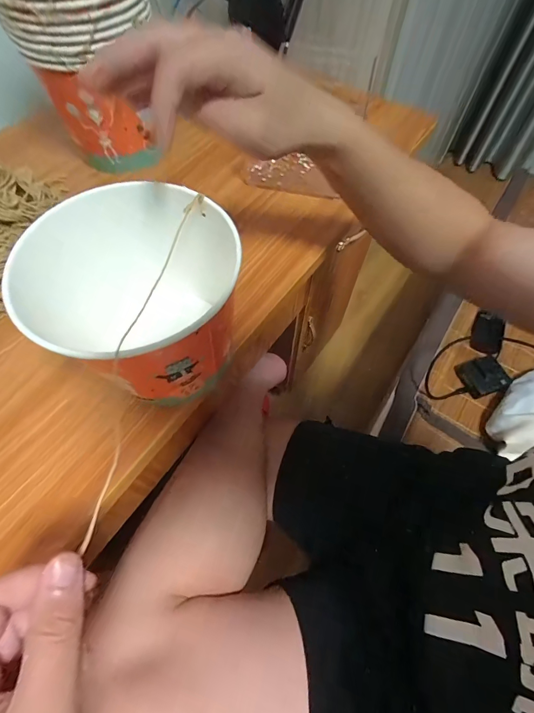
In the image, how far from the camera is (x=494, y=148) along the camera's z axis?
63.71 inches

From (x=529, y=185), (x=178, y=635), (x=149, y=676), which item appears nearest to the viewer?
(x=149, y=676)

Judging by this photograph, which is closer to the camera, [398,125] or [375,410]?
[398,125]

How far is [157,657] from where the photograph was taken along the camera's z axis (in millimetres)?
270

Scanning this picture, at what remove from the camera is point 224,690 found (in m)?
0.272

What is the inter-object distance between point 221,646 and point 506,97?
192.3cm

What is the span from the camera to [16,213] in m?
0.371

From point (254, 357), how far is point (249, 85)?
1.303 feet

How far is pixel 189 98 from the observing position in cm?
21.5

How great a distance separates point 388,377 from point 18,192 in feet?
3.788

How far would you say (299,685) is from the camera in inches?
11.86

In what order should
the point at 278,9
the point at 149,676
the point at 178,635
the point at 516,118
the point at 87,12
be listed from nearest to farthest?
the point at 149,676 < the point at 178,635 < the point at 87,12 < the point at 278,9 < the point at 516,118

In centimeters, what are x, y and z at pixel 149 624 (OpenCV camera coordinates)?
(-10.0, 22.8, 28.6)

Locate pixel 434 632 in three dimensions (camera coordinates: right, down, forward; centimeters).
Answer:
(15.7, 25.8, 31.5)

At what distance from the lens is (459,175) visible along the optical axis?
1.712 metres

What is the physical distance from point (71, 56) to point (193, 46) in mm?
271

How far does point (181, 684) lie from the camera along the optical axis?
10.38 inches

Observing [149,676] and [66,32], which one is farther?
[66,32]

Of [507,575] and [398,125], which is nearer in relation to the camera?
[507,575]

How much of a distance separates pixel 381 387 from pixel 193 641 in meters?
1.114

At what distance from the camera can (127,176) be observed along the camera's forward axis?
20.02 inches

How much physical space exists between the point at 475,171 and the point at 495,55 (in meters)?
0.769

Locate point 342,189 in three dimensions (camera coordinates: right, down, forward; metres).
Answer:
(0.072, -0.159, 0.321)
